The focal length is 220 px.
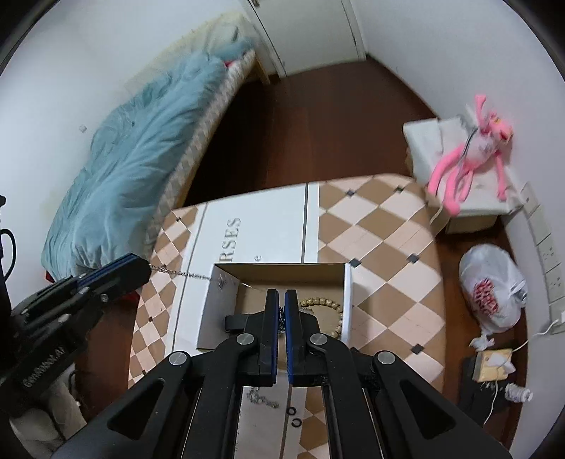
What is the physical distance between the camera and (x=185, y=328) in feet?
1.104

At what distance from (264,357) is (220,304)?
236mm

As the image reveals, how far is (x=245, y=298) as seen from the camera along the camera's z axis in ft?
1.055

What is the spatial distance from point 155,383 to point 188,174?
2.356ft

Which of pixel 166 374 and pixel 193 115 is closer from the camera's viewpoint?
pixel 166 374

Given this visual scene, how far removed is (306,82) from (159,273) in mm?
1921

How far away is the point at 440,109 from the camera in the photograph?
0.726 m

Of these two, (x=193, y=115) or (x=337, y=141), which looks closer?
(x=193, y=115)

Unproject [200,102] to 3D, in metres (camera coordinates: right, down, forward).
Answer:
(-0.335, -0.573, 0.735)

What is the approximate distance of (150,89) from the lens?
123.3 cm

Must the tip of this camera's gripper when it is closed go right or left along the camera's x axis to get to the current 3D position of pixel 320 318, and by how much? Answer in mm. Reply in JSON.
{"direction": "right", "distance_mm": 50}

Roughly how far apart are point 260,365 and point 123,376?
1450mm

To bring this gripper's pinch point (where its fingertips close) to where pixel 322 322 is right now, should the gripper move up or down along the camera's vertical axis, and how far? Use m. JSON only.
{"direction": "down", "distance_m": 0.070}

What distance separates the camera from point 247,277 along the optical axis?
314mm

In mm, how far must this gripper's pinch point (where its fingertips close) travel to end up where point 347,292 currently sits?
100

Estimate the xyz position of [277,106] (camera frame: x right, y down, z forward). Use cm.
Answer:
(-3.0, -102.7, 145.4)

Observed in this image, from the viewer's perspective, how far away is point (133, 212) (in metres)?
0.462

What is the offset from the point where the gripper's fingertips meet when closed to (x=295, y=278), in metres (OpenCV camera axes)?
(0.017, 0.014, 0.156)

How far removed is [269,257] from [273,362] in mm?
271

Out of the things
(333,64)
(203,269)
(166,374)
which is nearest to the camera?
(166,374)

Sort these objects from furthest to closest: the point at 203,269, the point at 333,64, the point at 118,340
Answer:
the point at 333,64 > the point at 118,340 > the point at 203,269

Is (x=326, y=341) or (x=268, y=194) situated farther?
(x=268, y=194)

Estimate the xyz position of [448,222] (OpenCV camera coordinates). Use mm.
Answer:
(524, -54, 533)

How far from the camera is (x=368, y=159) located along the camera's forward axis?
92.1 centimetres

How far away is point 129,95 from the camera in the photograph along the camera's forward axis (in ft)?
5.352

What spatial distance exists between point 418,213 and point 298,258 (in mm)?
198

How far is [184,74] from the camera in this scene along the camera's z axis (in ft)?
3.270
